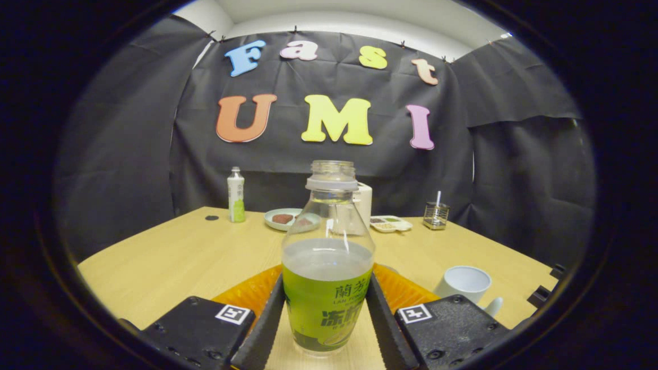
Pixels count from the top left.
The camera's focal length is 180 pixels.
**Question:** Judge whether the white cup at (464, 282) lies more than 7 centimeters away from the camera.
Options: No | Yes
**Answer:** Yes

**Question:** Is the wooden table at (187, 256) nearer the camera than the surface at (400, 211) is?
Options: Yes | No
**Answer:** Yes

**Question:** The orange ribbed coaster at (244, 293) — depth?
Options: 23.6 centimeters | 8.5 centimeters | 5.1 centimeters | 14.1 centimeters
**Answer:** 8.5 centimeters

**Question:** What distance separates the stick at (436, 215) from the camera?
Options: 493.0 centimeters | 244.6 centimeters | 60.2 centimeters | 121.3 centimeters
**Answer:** 60.2 centimeters

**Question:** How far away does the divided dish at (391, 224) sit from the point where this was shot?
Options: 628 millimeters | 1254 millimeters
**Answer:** 628 millimeters

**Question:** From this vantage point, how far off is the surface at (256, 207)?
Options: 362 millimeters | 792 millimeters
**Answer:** 792 millimeters

